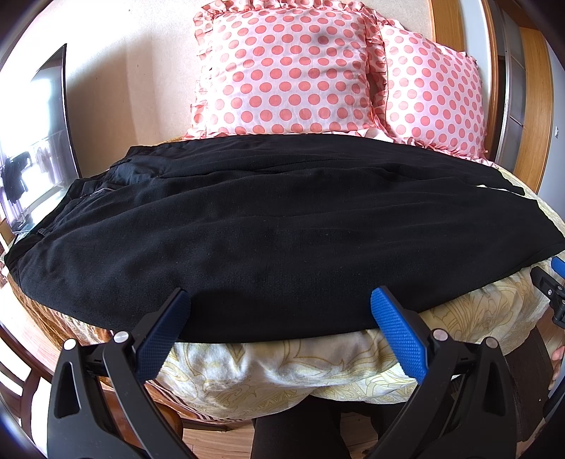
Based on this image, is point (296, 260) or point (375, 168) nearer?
point (296, 260)

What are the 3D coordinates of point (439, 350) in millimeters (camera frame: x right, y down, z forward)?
(55, 42, 52)

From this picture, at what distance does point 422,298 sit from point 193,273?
0.443 feet

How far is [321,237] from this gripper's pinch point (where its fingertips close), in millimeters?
44

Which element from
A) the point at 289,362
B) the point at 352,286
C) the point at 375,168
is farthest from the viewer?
the point at 375,168

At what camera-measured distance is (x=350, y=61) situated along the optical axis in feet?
1.29

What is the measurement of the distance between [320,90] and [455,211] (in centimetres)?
40.1

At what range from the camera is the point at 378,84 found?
1.573ft

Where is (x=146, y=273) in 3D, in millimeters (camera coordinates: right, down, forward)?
(-85, 27, 116)

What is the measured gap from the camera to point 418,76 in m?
0.37

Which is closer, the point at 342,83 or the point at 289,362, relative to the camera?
the point at 289,362

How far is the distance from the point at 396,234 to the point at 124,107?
0.84 m

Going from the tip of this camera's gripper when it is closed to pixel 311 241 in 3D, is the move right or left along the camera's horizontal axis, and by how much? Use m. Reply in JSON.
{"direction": "right", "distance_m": 0.020}

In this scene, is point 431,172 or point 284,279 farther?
point 431,172

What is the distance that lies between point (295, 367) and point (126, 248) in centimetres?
14.2

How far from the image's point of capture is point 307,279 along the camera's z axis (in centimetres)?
11.7

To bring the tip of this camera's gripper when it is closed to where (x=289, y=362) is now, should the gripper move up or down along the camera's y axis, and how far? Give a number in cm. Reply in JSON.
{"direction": "down", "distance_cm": 2.8}

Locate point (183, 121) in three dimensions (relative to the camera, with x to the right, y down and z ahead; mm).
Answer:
(-310, -344, 573)

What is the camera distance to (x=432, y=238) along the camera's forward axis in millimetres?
141

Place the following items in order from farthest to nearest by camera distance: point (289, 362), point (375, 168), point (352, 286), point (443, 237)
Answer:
point (375, 168) > point (443, 237) > point (352, 286) > point (289, 362)

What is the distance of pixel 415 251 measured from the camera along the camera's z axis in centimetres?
12.9

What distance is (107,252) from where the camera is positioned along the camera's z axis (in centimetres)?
12.9

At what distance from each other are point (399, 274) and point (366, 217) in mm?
63

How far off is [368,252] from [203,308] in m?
0.10

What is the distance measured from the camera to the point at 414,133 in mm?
448

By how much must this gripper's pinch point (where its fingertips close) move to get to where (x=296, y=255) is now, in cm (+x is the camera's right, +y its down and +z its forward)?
(0.9, -1.9, 0.2)

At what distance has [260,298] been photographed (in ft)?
0.35
